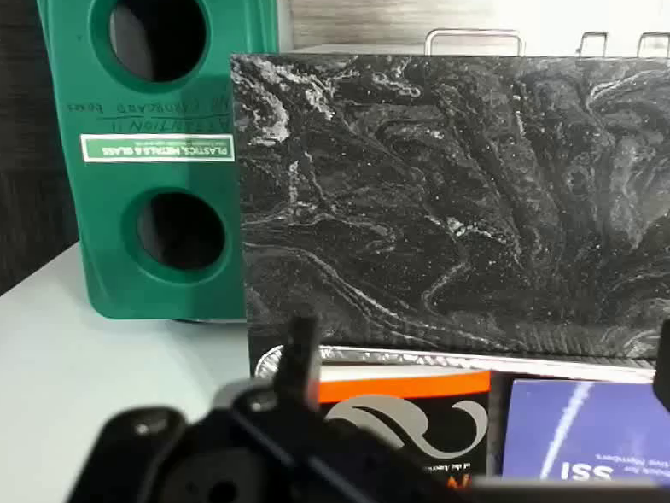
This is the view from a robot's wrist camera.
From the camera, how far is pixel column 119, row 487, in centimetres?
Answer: 9.3
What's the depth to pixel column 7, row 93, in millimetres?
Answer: 1574
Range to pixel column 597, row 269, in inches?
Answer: 24.7
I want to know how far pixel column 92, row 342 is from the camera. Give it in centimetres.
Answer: 94.4
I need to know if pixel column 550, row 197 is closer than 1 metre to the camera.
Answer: Yes
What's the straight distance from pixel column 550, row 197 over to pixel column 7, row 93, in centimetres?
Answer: 143.0
